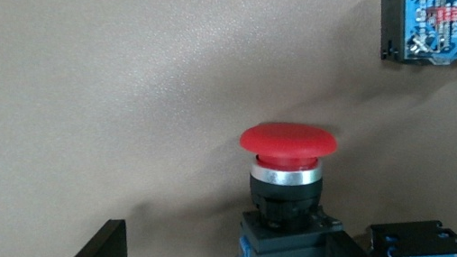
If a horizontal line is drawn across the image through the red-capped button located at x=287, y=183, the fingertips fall below it.
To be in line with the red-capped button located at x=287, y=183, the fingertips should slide 0.9 in to the right.
